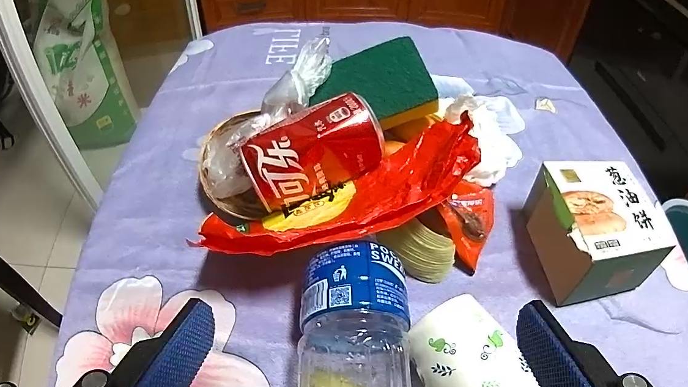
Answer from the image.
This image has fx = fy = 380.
Operator: Where would the paper cup land, bottom or top, once the image is given a quarter-turn counterclockwise?
Robot: top
Operator: In a depth image where larger numbers mean farther from the camera, which would have the larger value, the paper cup or the green sponge?
Robot: the green sponge
Operator: If an object sitting exactly at the photo's centre swapped places with the paper cup, which way would the paper cup move, left or right?
Robot: left
